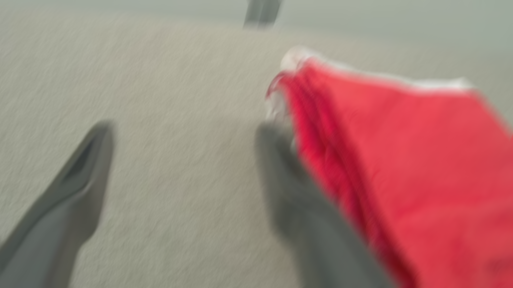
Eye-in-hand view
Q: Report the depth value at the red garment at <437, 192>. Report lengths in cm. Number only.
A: 19.4
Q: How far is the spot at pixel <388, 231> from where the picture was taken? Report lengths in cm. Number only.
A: 15.9
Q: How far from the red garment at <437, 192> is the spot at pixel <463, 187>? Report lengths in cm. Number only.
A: 2.0
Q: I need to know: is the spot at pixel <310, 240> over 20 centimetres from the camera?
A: nope
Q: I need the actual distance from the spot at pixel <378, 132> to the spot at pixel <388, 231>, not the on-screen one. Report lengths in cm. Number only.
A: 6.3
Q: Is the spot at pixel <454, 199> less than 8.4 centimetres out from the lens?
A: nope
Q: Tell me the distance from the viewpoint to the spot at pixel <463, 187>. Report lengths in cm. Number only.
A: 20.4
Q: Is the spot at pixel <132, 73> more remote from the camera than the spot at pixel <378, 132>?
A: yep
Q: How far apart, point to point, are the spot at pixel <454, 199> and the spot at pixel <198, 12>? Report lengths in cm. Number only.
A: 59.2
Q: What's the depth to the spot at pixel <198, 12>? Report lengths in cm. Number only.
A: 67.4
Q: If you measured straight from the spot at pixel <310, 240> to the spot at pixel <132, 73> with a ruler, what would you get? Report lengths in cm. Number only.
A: 23.2
